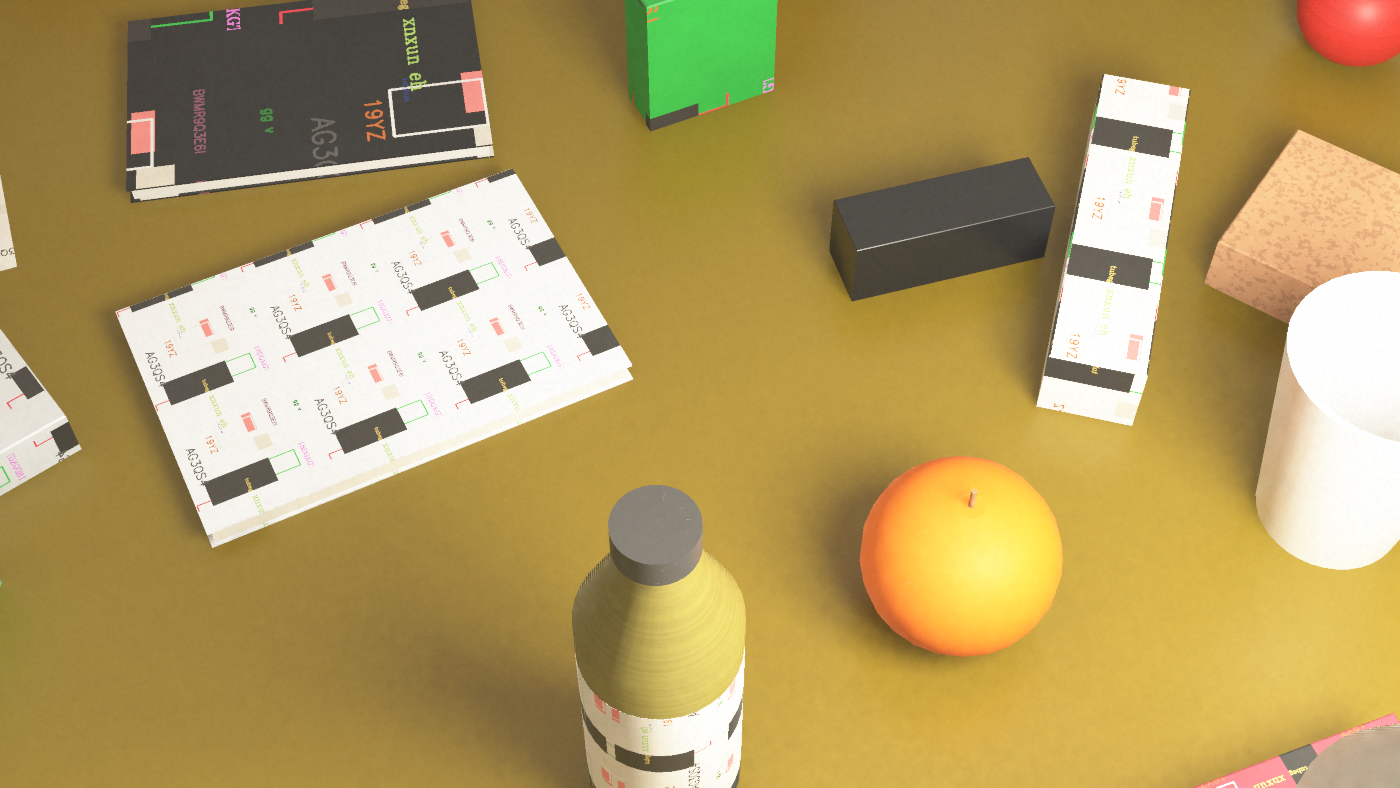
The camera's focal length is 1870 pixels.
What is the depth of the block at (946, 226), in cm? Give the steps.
True size ≈ 10.7 cm
Edges: (830, 253), (1053, 202)
Size in pixels = sqrt((1053 - 830)^2 + (253 - 202)^2) = 229 px
Depth = focal length * true size / size in pixels = 1870 * 10.7 / 229 = 87.4 cm
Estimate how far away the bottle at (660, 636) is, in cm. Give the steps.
True size ≈ 5.8 cm
Edges: (573, 636), (744, 636)
Size in pixels = 744 - 573 = 171 px
Depth = focal length * true size / size in pixels = 1870 * 5.8 / 171 = 63.4 cm
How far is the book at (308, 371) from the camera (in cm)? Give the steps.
True size ≈ 20.1 cm
Edges: (164, 429), (571, 266)
Size in pixels = sqrt((571 - 164)^2 + (429 - 266)^2) = 438 px
Depth = focal length * true size / size in pixels = 1870 * 20.1 / 438 = 85.8 cm
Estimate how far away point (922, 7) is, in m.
1.014
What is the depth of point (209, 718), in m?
0.762
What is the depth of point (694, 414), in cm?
85.2
